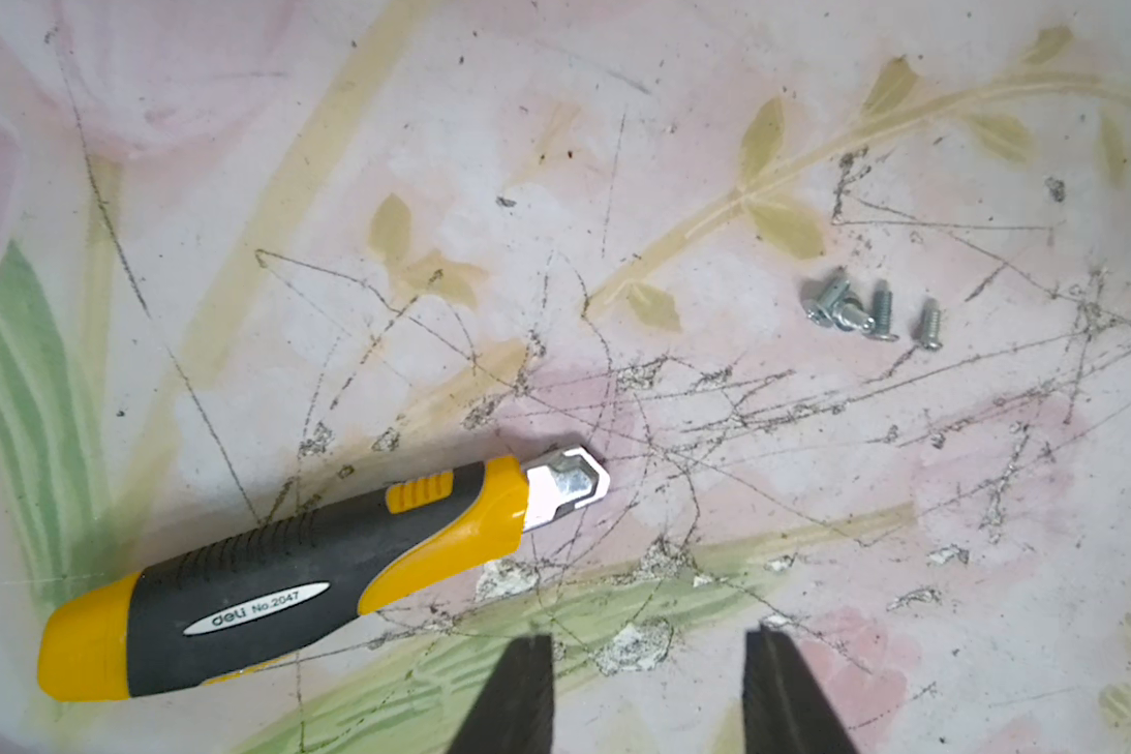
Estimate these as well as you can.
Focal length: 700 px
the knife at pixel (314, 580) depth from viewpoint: 7.7 inches
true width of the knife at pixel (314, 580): 1.3 inches
